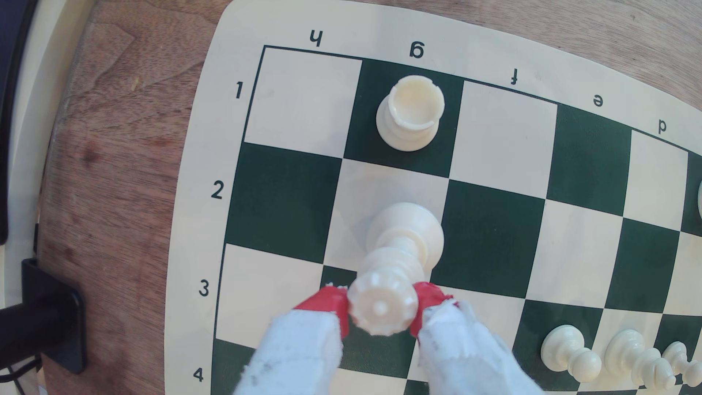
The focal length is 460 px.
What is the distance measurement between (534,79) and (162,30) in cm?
15.1

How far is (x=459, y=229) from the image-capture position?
155 mm

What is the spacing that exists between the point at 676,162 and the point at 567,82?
2.58 inches

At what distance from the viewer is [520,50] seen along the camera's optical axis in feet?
0.501

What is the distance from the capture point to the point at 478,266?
15.5 centimetres

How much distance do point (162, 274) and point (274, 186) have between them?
0.192 feet

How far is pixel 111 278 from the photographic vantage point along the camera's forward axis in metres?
0.160

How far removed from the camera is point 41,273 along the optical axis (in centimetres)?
15.7

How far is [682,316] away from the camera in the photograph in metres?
0.153

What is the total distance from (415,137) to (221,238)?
7.8cm

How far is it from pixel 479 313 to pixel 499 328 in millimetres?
10

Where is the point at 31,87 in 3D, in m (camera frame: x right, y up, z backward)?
(-0.190, 0.068, -0.170)

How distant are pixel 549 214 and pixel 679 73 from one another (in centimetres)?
10.3

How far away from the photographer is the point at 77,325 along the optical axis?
0.512ft

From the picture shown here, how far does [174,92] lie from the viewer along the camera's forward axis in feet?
0.516

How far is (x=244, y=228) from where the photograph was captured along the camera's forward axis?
156 millimetres

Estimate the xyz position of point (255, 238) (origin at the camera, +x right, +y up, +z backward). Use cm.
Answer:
(-4.0, -1.1, -15.6)

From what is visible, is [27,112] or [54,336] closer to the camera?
[54,336]

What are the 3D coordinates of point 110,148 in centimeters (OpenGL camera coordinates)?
(-10.8, 2.5, -15.9)
